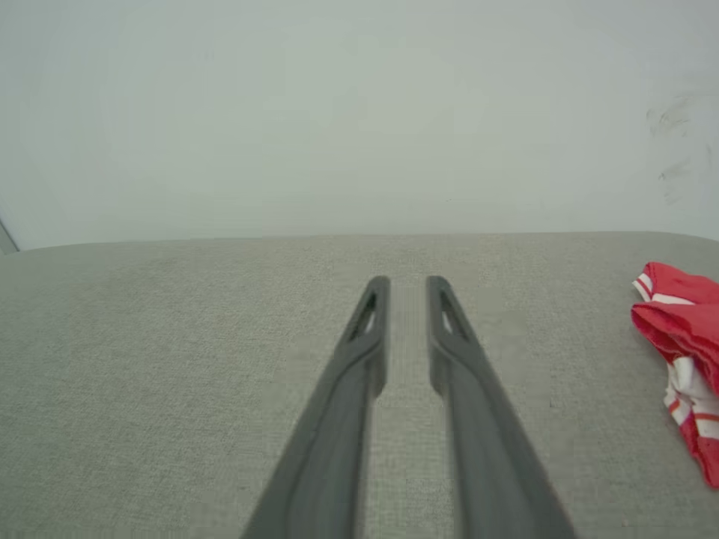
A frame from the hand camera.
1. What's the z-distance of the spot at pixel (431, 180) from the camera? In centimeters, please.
63.7 cm
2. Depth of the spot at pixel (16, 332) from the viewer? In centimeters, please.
37.8 cm
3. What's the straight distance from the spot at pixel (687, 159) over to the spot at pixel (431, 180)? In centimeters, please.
42.1 cm
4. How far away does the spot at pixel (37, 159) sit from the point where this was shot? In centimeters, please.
80.8 cm
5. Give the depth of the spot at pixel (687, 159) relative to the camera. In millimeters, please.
522 mm
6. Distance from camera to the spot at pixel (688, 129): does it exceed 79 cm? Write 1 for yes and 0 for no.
0
